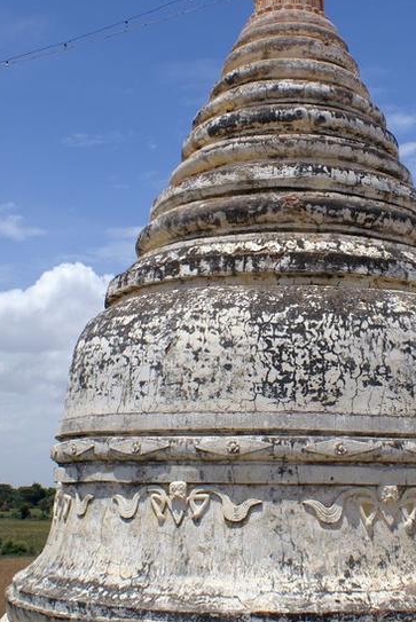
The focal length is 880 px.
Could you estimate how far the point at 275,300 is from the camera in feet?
25.2

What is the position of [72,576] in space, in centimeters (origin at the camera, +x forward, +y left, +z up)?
(762, 111, -218)

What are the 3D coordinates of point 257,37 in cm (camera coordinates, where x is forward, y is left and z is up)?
(1095, -62, 347)

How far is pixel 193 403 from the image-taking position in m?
7.49

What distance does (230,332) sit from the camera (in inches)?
298

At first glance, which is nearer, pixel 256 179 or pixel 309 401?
pixel 309 401

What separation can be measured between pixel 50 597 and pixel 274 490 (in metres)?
2.05

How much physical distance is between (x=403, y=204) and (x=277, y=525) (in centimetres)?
397

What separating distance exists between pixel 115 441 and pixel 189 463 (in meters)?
0.78

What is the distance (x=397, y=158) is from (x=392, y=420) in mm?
4002

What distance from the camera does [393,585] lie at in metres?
6.87

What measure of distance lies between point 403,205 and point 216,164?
6.87 feet

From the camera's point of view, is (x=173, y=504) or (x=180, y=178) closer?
(x=173, y=504)

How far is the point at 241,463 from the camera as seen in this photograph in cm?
712

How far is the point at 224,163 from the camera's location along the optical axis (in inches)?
377

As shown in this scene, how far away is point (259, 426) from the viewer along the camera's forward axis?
7211 millimetres

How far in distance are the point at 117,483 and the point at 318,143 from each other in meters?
4.05

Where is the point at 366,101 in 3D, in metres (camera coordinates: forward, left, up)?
(10.24, -1.87, 2.48)

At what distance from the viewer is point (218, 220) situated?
347 inches

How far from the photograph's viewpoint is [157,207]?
9958 mm
